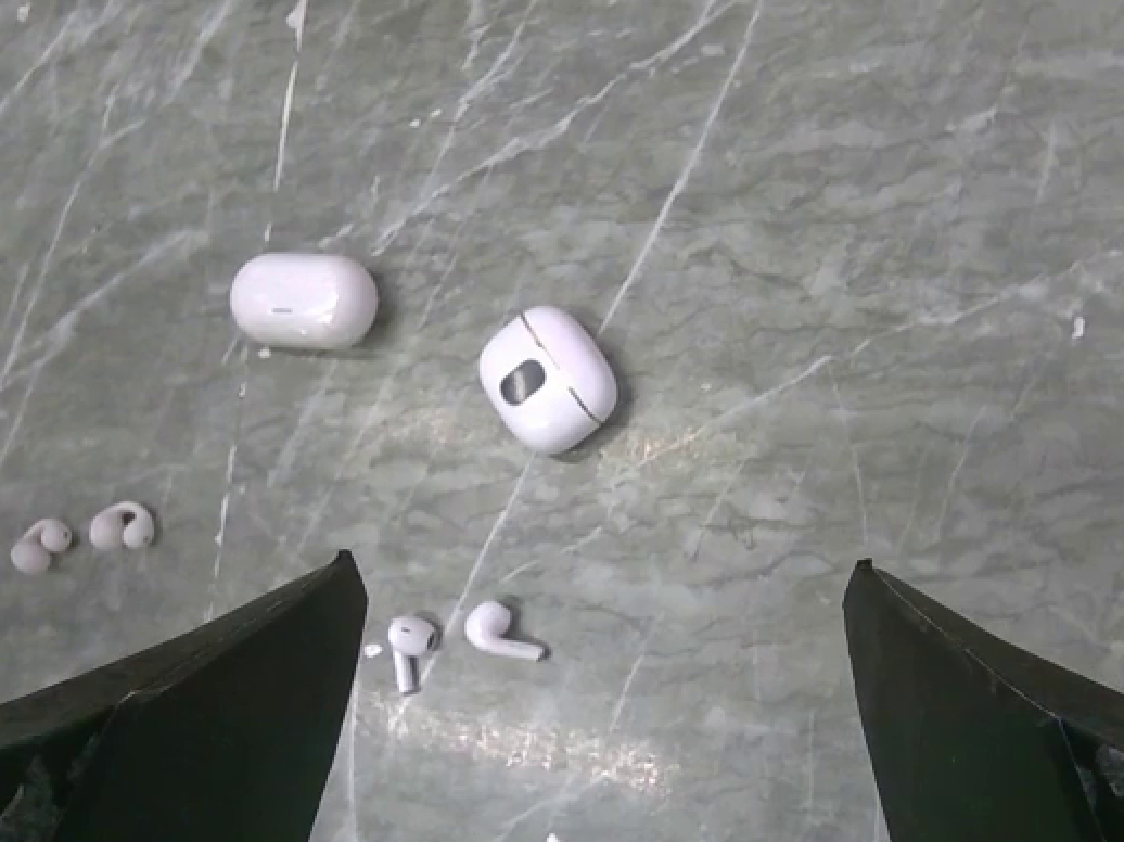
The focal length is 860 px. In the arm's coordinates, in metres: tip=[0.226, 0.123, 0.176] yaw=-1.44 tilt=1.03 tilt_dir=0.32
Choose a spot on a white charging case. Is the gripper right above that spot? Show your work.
White charging case: pixel (543, 374)
Spot straight below the gripper: (761, 586)
Error right in the picture: about -0.075 m
Error up in the picture: about 0.077 m
Picture right, in the arm's axes = (cos(yaw), sin(yaw)) = (cos(-1.44), sin(-1.44)) = (0.130, -0.991)
Picture up, in the arm's axes = (-sin(yaw), cos(yaw)) = (0.991, 0.130)
Move = error right * picture right + error up * picture up = -0.075 * (0.130, -0.991) + 0.077 * (0.991, 0.130) = (0.067, 0.084) m
New position = tip + move = (0.226, 0.123) + (0.067, 0.084) = (0.293, 0.207) m
Length of the move = sqrt(0.067^2 + 0.084^2) = 0.107 m
Lined up (within 0.02 m)? 0.107 >= 0.02, so no
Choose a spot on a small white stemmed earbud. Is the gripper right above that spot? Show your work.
Small white stemmed earbud: pixel (491, 619)
Spot straight below the gripper: (761, 586)
Error right in the picture: about -0.101 m
Error up in the picture: about -0.012 m
Picture right, in the arm's axes = (cos(yaw), sin(yaw)) = (cos(-1.44), sin(-1.44)) = (0.130, -0.991)
Picture up, in the arm's axes = (-sin(yaw), cos(yaw)) = (0.991, 0.130)
Move = error right * picture right + error up * picture up = -0.101 * (0.130, -0.991) + (-0.012) * (0.991, 0.130) = (-0.025, 0.099) m
New position = tip + move = (0.226, 0.123) + (-0.025, 0.099) = (0.201, 0.222) m
Length of the move = sqrt((-0.025)^2 + 0.099^2) = 0.102 m
Lined up (within 0.02 m)? 0.102 >= 0.02, so no
